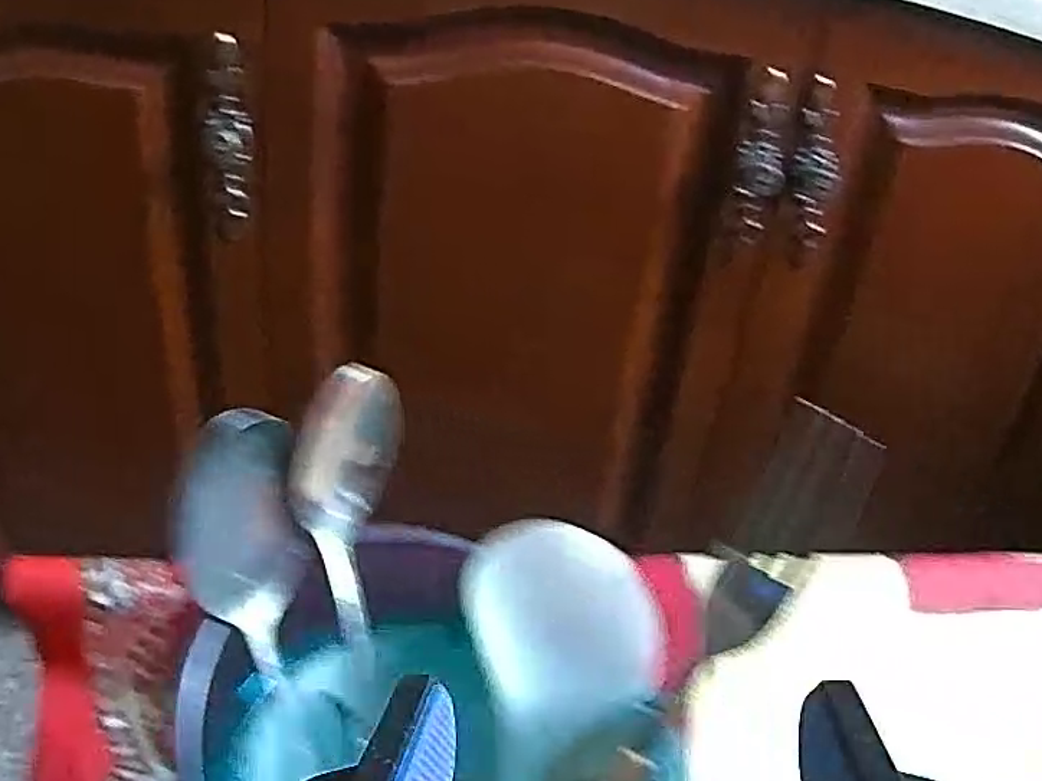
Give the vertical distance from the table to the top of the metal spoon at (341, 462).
18.3 cm
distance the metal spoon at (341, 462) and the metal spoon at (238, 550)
3.2 cm
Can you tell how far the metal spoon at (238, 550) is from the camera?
18.6 cm
